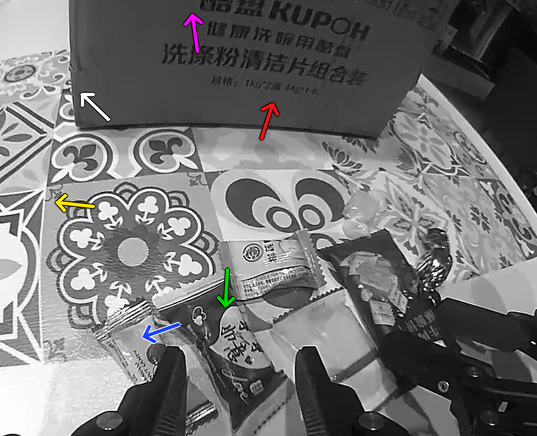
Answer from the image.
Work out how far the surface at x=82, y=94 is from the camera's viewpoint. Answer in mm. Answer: 175
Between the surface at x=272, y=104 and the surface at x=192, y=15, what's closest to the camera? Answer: surface at x=192, y=15
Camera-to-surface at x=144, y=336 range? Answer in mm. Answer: 125
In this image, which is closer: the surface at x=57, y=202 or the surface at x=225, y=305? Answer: surface at x=225, y=305
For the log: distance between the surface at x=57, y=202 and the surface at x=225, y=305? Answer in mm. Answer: 109
